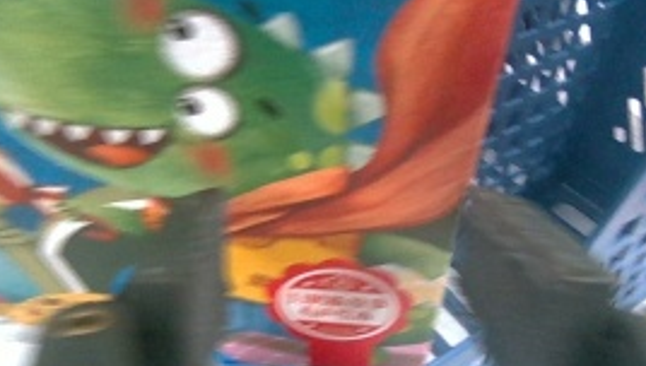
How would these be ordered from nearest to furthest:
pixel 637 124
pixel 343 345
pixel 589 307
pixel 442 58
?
pixel 589 307 → pixel 442 58 → pixel 343 345 → pixel 637 124

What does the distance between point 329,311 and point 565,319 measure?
77 millimetres

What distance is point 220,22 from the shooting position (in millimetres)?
97

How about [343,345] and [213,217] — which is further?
[343,345]

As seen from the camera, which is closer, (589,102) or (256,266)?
(256,266)

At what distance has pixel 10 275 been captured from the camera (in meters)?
0.143

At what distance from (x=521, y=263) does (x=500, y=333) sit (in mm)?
14

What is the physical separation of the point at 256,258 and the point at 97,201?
4.1 centimetres

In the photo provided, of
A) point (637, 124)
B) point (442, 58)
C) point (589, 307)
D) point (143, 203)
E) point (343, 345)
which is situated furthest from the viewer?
point (637, 124)

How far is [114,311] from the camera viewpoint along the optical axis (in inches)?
2.56

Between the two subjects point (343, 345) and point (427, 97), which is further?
point (343, 345)

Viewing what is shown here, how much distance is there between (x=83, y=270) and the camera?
13.5 centimetres

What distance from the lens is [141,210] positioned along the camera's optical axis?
0.126m

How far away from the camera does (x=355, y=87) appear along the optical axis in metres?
0.103

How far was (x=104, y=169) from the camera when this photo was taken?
0.119 m

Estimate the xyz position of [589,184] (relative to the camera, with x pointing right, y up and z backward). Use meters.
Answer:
(0.163, -0.001, -0.329)

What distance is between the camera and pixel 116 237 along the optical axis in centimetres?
13.2

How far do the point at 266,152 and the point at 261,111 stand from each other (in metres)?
0.010

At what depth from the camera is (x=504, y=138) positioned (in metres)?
0.274

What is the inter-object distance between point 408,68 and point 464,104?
14mm

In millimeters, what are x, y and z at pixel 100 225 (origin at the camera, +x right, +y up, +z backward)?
(-55, -10, -127)

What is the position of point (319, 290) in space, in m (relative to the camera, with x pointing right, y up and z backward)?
(-0.001, -0.028, -0.134)
